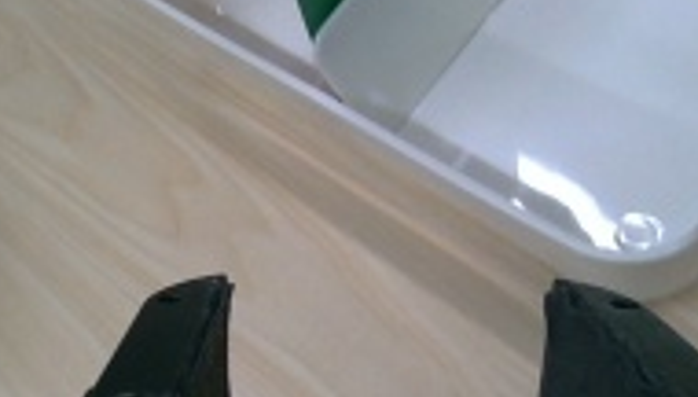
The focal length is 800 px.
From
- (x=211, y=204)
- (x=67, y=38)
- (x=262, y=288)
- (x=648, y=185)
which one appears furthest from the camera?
(x=67, y=38)

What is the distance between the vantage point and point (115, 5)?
361 mm

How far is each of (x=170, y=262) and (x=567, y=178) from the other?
0.14m

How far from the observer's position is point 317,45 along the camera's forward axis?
22.5 cm

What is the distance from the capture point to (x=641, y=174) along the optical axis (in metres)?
0.24

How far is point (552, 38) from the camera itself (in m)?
0.27

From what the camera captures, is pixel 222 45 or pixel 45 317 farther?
pixel 45 317

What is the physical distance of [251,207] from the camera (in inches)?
11.32

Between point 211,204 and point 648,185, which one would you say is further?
point 211,204

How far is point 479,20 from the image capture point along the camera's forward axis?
280 mm

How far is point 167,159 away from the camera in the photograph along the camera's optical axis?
0.31m

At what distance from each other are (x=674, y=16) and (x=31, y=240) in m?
0.25

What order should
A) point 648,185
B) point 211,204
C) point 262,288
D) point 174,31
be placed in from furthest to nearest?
point 174,31, point 211,204, point 262,288, point 648,185

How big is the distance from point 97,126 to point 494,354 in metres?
0.19

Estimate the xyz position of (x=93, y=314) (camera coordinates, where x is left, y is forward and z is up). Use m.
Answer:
(0.095, 0.291, -0.043)

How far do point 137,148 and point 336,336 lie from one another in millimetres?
121

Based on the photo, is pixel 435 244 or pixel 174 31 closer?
pixel 435 244

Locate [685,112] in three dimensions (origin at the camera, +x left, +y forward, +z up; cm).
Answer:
(-10.0, 24.7, 2.5)

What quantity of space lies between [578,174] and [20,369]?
21.1 cm

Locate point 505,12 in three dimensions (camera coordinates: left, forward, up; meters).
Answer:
(-0.053, 0.284, 0.063)

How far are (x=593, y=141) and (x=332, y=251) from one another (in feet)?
0.29

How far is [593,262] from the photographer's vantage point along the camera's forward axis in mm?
191

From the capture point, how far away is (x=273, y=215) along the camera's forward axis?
283 millimetres
